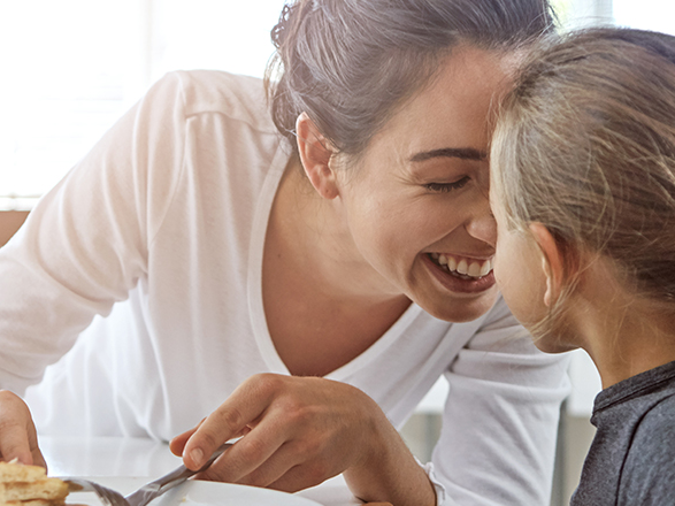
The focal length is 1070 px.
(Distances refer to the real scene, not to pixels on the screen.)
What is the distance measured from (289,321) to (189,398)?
149 millimetres

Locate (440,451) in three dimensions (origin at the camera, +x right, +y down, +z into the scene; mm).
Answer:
(107, 208, 1143)

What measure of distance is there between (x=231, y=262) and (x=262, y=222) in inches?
2.4

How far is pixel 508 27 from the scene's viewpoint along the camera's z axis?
935 mm

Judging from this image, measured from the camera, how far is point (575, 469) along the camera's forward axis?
2608mm

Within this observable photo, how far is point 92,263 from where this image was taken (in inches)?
43.6

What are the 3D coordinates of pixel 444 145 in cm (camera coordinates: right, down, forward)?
(8, -9, 87)

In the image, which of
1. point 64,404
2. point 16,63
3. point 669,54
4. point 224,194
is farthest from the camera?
point 16,63

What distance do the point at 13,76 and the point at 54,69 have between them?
17 centimetres

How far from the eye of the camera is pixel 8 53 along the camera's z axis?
4229 millimetres

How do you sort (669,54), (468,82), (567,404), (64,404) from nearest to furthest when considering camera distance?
(669,54) < (468,82) < (64,404) < (567,404)

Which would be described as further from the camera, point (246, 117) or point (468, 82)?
point (246, 117)

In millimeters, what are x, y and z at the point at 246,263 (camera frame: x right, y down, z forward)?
(-102, 12, 1194)

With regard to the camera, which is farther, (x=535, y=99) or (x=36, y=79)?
(x=36, y=79)

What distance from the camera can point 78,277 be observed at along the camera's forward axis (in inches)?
43.1

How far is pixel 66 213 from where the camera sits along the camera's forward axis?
1101 mm

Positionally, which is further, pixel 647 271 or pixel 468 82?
pixel 468 82

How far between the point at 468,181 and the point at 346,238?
0.96 ft

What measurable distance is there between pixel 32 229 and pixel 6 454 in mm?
405

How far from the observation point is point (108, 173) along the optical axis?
112 cm

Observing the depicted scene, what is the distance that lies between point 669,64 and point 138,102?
0.67 meters

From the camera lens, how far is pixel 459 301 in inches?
37.5

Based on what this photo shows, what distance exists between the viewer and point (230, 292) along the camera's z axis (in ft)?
3.95
